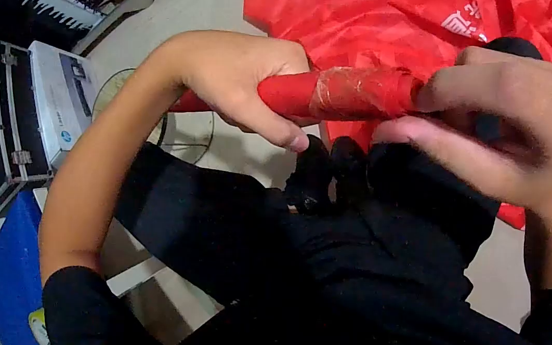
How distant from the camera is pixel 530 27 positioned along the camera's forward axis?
57.7 cm

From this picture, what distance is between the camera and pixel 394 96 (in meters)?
0.128

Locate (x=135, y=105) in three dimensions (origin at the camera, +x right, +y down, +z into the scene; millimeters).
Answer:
(-107, -48, 221)

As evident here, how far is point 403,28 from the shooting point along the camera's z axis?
0.805 meters

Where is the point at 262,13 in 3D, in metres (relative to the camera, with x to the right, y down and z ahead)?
(-0.059, -0.536, 0.995)

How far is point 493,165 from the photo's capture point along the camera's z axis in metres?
0.127

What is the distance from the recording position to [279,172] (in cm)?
103.7

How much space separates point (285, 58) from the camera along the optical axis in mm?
205

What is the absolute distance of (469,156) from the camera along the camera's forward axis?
129 mm

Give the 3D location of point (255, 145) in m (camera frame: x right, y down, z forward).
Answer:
(-0.061, -0.082, 0.956)

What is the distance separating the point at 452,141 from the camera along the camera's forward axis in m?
0.128

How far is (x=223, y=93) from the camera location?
19.4 cm
